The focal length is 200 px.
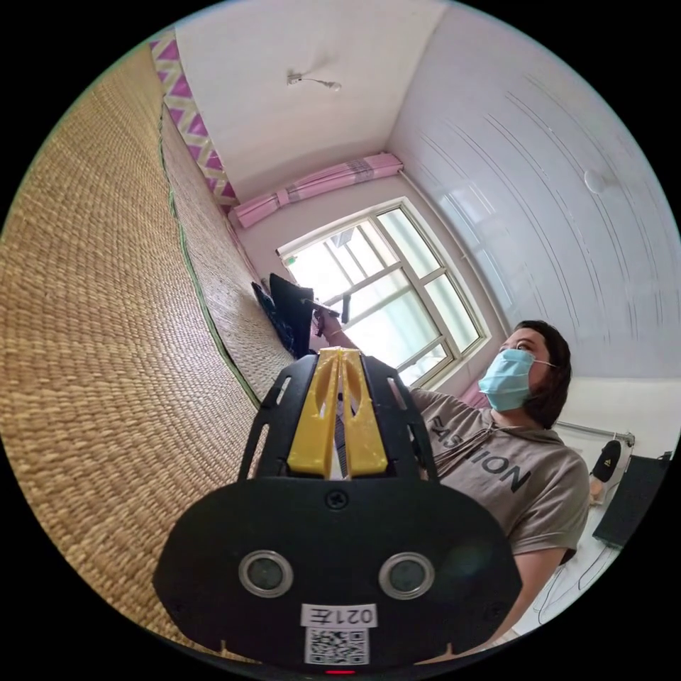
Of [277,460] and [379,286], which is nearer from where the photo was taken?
[277,460]

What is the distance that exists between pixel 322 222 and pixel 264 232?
32.47 inches

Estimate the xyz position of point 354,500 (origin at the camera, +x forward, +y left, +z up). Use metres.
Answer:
(0.046, -0.003, -0.043)

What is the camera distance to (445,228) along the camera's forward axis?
278.7cm

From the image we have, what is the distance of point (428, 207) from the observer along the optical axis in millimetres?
2757

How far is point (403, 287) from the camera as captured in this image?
9.544 feet

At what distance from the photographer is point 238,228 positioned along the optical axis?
89.21 inches

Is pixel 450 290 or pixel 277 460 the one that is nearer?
pixel 277 460

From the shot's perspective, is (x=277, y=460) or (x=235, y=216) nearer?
(x=277, y=460)

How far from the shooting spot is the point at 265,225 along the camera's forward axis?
2365 mm

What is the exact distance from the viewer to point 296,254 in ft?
8.59

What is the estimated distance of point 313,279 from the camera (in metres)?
2.71

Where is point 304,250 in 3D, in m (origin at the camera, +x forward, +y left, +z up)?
(2.686, 0.546, 1.405)

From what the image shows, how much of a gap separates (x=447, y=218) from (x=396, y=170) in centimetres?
120.4

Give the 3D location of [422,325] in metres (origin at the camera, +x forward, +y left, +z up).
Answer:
(2.949, -1.245, 0.322)

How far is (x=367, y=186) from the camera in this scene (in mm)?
2618

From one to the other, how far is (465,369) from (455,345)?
16.54 inches

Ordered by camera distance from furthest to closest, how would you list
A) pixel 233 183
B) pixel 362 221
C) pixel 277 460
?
pixel 362 221 > pixel 233 183 > pixel 277 460

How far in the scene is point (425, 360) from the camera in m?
2.98

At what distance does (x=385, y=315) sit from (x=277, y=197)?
7.548ft

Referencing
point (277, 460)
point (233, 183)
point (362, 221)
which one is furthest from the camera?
point (362, 221)

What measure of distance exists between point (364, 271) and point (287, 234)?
124.0 centimetres

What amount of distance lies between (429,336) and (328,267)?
187.3 centimetres
